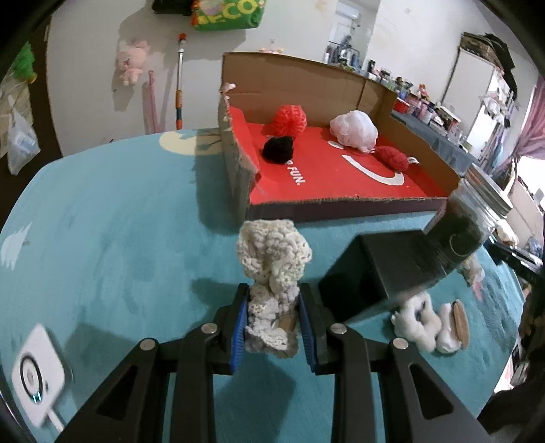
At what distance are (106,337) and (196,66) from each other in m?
1.225

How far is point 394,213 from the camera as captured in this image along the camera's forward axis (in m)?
0.235

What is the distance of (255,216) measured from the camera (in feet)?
0.542

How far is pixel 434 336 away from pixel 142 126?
144.0 cm

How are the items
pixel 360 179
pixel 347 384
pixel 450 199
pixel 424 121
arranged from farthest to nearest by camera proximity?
pixel 424 121
pixel 360 179
pixel 450 199
pixel 347 384

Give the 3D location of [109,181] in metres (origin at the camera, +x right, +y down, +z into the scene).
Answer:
(-0.210, -0.071, 0.201)

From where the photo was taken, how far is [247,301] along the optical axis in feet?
0.340

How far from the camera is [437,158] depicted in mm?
269

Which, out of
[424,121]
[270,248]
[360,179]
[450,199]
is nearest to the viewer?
[270,248]

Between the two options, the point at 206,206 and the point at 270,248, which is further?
the point at 206,206

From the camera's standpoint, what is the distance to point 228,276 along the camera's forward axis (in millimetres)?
153

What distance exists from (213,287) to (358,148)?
0.343 metres

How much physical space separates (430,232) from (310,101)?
31.6 cm

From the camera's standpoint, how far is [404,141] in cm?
33.4

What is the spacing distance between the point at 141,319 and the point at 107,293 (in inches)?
1.56

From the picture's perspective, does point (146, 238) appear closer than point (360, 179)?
Yes

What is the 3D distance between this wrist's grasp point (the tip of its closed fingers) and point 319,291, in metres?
0.045

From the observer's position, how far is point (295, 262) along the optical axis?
9.3 cm

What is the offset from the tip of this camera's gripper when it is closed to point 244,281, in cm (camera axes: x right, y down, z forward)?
(-2.1, -0.2, 2.2)

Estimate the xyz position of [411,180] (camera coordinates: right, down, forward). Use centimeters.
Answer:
(25.8, -10.5, 31.8)

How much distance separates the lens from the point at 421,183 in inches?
12.10

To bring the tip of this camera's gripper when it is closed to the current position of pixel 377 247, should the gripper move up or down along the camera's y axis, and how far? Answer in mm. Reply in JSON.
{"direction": "up", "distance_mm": 29}

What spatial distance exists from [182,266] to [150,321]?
0.050 m

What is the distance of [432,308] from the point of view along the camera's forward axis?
0.146 meters

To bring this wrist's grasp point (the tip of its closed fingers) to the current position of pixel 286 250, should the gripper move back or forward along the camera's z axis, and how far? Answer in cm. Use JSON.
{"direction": "back", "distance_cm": 3.8}

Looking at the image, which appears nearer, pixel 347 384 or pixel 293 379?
pixel 347 384

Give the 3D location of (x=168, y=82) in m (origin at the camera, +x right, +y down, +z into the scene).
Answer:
(-0.568, -0.836, 0.797)
